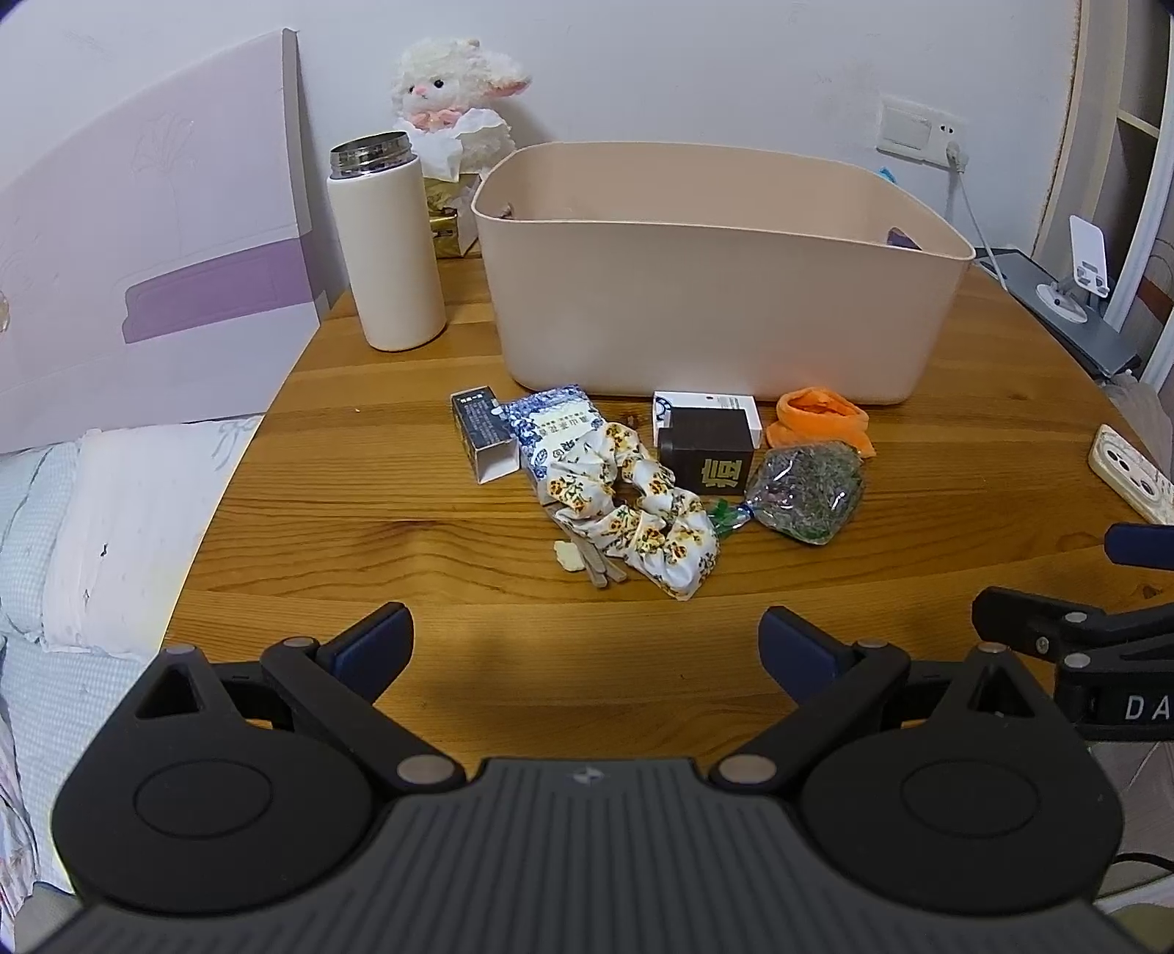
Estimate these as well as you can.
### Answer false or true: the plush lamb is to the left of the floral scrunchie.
True

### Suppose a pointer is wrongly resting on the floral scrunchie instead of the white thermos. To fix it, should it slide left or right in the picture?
Left

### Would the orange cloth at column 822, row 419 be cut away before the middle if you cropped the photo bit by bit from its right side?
Yes

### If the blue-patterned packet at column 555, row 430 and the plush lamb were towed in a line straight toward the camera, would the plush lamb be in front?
No

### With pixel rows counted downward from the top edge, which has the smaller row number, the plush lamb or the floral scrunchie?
The plush lamb

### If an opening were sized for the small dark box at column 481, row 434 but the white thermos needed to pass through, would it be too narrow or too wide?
Too narrow

